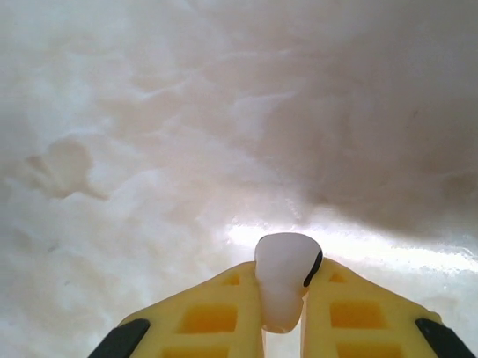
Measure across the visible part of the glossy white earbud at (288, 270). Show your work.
Physical size ≈ 2.4 cm
Edges: (288, 233), (288, 331)
Apparent size = 331 - 233 = 98 px
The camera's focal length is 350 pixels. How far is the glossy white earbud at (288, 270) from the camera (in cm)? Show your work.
Distance from the camera = focal length · physical size / apparent size = 350 · 2.4 / 98 = 8.6 cm
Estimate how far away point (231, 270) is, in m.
0.084
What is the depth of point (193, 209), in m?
0.130
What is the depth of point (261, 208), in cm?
11.9
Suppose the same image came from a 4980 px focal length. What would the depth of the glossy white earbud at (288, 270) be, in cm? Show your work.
Distance from the camera = focal length · physical size / apparent size = 4980 · 2.4 / 98 = 122.0 cm
